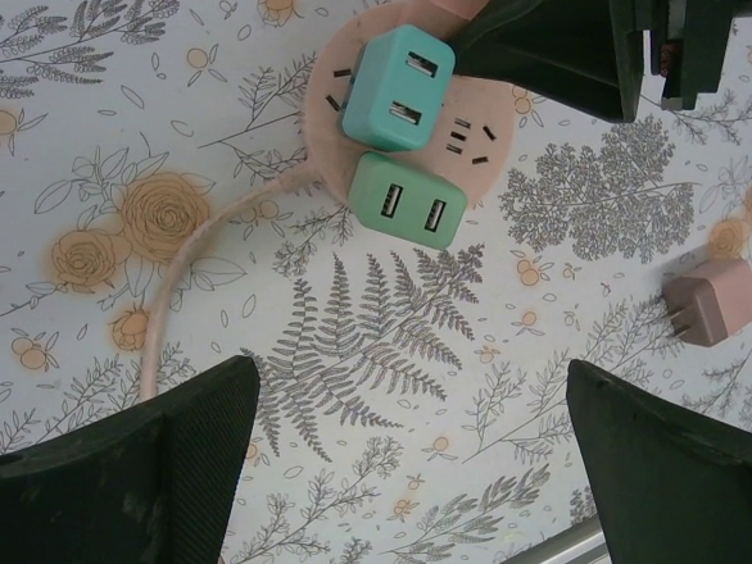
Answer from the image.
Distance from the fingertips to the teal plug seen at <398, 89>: ten centimetres.
